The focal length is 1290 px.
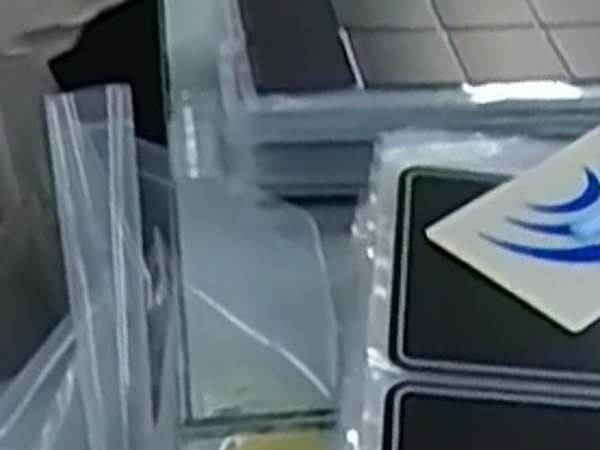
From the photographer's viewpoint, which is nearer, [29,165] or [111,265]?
[111,265]

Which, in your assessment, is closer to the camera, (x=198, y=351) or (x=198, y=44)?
(x=198, y=351)

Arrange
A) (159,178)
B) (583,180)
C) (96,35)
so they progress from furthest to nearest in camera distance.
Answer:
(96,35), (159,178), (583,180)

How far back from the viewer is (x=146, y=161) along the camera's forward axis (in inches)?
23.88

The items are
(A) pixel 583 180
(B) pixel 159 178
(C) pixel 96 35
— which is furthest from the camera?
(C) pixel 96 35

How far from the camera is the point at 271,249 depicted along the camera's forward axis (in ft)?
2.160

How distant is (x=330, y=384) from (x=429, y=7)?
25.9cm

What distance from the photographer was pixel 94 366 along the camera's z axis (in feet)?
1.951

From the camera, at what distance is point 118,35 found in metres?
0.885

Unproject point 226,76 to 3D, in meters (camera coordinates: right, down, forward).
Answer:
(-0.036, -0.073, 0.650)

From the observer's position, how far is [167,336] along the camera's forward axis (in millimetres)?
602

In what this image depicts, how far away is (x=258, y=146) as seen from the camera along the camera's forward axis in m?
0.622

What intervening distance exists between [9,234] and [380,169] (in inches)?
18.61

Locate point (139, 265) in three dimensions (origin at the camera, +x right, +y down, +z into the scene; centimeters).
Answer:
(-7.6, 1.9, 61.4)

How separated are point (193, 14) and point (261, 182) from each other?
0.283 metres

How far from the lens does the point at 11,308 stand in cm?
100.6

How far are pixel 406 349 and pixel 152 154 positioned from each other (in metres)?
0.187

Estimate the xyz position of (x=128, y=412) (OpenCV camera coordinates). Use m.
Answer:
(-0.078, 0.086, 0.589)

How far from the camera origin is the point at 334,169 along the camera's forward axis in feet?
2.081

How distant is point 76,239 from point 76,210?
0.52 inches

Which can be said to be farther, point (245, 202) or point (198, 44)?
point (198, 44)

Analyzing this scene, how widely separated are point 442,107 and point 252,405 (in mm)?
176

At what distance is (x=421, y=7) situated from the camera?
705 millimetres
